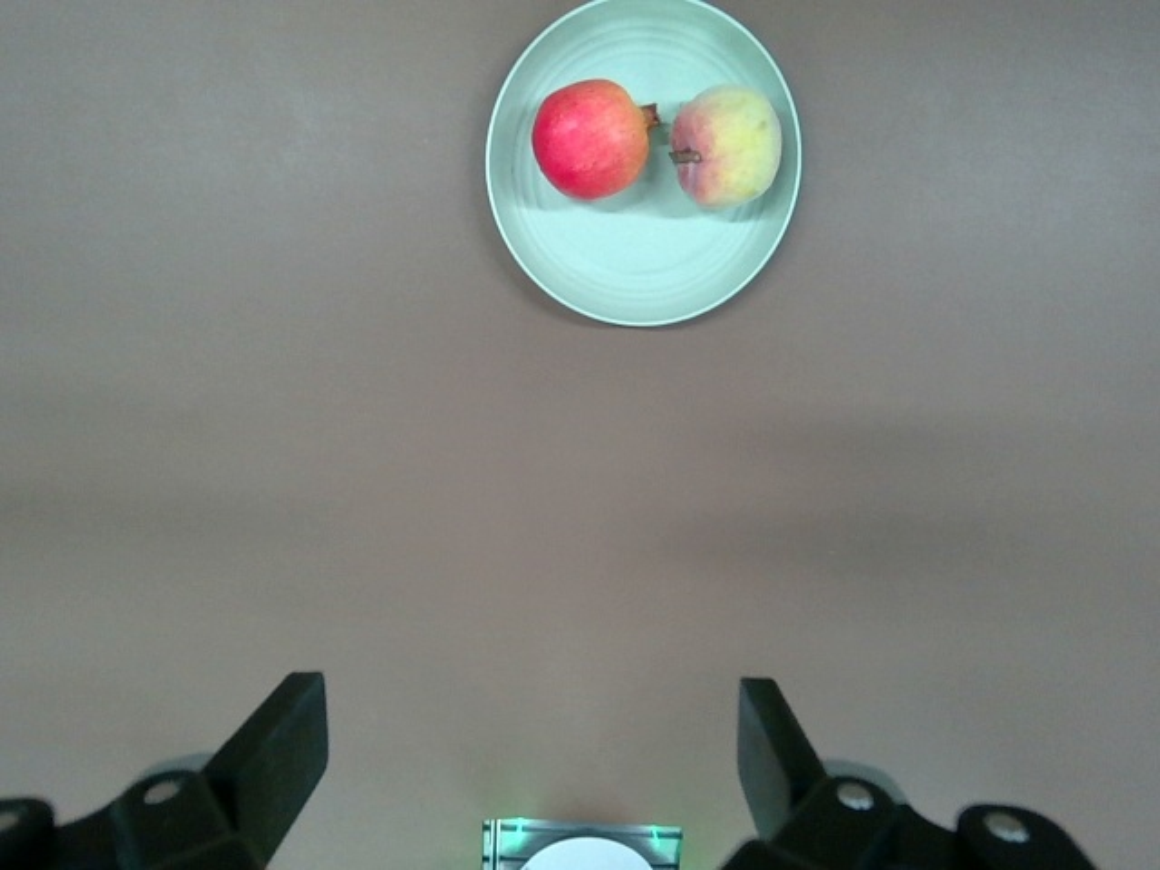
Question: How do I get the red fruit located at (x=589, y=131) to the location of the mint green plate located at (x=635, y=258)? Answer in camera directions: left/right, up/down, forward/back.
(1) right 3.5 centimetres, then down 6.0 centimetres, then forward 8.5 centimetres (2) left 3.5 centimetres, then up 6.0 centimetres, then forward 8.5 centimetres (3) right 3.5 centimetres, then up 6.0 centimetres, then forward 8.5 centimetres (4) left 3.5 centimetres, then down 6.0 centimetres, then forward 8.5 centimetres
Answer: (1) right 3.5 centimetres, then down 6.0 centimetres, then forward 8.5 centimetres

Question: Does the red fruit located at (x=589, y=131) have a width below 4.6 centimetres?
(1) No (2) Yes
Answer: (1) No

